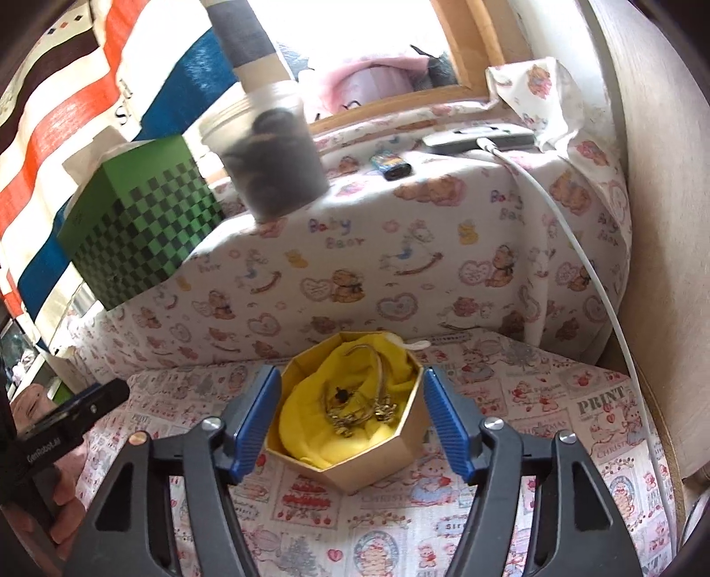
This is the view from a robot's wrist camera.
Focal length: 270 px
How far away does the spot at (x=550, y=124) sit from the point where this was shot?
It's roughly 6.0 in from the lens.
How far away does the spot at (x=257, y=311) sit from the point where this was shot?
It's roughly 10.0 in from the lens.
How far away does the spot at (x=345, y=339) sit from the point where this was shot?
It's roughly 9.3 in from the lens.
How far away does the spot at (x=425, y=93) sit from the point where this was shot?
It's roughly 9.7 in from the lens.
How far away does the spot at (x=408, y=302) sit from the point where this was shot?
It's roughly 9.2 in from the lens.
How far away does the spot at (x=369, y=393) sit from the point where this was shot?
It's roughly 7.8 in from the lens.
